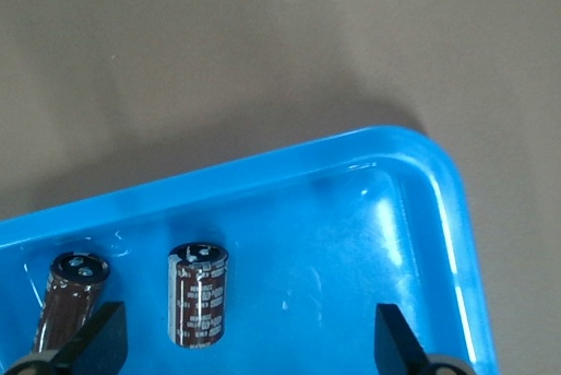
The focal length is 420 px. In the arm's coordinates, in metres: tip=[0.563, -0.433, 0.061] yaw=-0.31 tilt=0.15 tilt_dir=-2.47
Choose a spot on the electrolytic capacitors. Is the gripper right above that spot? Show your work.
Electrolytic capacitors: pixel (199, 296)
Spot straight below the gripper: (268, 257)
Error right in the image ≈ -0.031 m
Error up in the image ≈ -0.008 m
Image right, in the arm's axes = (cos(yaw), sin(yaw)) = (cos(-0.31), sin(-0.31)) = (0.952, -0.305)
Image up, in the arm's axes = (-sin(yaw), cos(yaw)) = (0.305, 0.952)
Move = error right × image right + error up × image up = -0.031 × (0.952, -0.305) + (-0.008) × (0.305, 0.952) = (-0.032, 0.002) m
Target = tip + move = (0.563, -0.433) + (-0.032, 0.002) = (0.531, -0.431) m
Distance to move = √((-0.032)² + 0.002²) = 0.032 m
Lined up (within 0.02 m)? 0.032 ≥ 0.02, so no
